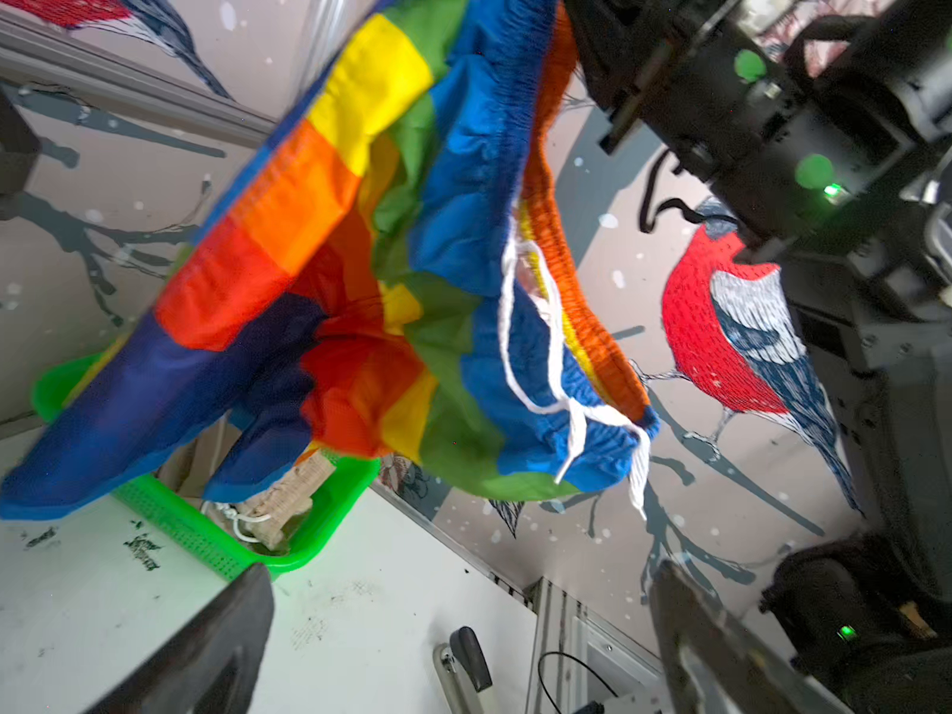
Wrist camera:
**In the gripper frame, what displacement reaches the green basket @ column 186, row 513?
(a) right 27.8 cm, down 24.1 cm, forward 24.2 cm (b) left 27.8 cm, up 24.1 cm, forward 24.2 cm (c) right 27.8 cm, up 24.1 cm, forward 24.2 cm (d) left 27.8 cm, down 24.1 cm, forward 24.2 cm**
d

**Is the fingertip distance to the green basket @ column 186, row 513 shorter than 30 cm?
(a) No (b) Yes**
a

